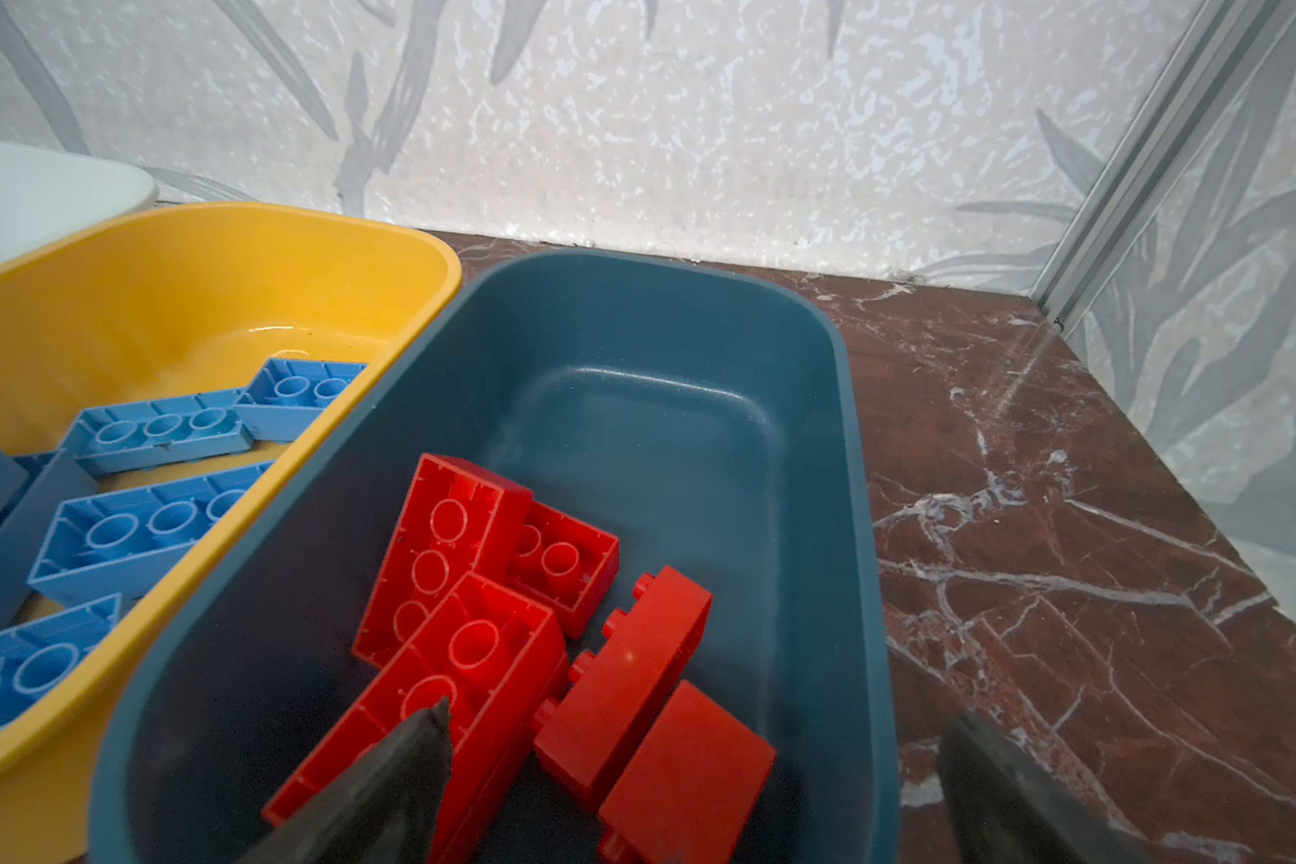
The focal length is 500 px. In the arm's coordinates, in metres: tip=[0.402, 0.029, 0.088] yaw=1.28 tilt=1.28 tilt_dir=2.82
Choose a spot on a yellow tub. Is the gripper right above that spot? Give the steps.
Yellow tub: pixel (154, 307)
Going straight down, the gripper lands at: (664, 803)
Offset right in the picture ≈ -0.246 m
Offset up in the picture ≈ 0.185 m
Picture right, in the arm's axes = (cos(yaw), sin(yaw)) = (cos(1.28), sin(1.28)) = (0.287, 0.958)
Picture up, in the arm's axes = (-sin(yaw), cos(yaw)) = (-0.958, 0.287)
Move = offset right * picture right + offset up * picture up = -0.246 * (0.287, 0.958) + 0.185 * (-0.958, 0.287) = (-0.248, -0.183) m
Target = tip + move = (0.402, 0.029) + (-0.248, -0.183) = (0.154, -0.154) m
Distance to move = sqrt((-0.248)^2 + (-0.183)^2) = 0.308 m
Lined up (within 0.02 m)? 0.308 >= 0.02, so no
